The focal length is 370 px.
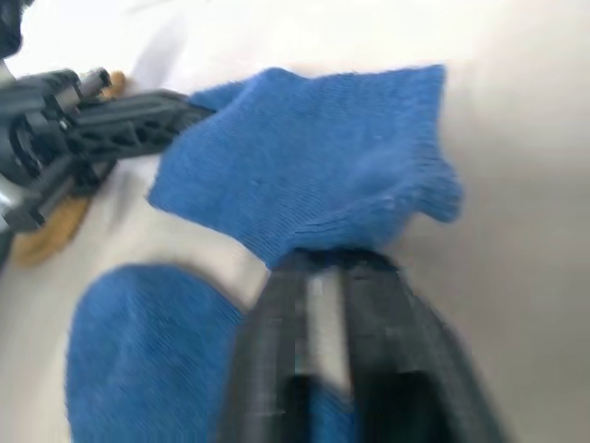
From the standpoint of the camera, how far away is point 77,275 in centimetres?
20.2

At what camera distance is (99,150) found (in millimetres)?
183

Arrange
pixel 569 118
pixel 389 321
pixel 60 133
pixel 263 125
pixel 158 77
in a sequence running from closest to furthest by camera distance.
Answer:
pixel 389 321, pixel 569 118, pixel 263 125, pixel 60 133, pixel 158 77

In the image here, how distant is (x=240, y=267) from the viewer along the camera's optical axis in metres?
0.133

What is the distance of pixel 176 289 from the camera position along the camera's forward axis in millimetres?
128

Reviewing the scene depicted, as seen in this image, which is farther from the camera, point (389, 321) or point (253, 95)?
point (253, 95)

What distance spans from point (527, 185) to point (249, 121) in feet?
0.306

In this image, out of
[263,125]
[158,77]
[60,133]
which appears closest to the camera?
[263,125]

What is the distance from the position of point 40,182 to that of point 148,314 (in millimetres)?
94

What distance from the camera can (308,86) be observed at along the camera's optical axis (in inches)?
5.34

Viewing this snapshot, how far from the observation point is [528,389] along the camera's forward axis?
0.084 m

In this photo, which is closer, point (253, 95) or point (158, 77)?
point (253, 95)

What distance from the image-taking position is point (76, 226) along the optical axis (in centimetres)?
21.5

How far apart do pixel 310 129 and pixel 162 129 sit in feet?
0.275

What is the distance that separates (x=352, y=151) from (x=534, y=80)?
0.059m

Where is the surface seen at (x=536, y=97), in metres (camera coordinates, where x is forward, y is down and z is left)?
(0.108, -0.037, -0.074)

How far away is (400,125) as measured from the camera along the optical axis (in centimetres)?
11.1

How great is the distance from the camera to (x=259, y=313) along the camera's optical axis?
0.068 meters

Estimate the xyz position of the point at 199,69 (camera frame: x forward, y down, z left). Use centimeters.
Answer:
(21.4, -8.9, 5.5)

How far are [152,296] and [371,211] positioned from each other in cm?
8.6

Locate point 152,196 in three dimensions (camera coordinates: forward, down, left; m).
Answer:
(0.149, -0.010, 0.057)

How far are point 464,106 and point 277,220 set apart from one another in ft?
0.231

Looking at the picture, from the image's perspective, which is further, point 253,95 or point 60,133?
point 60,133
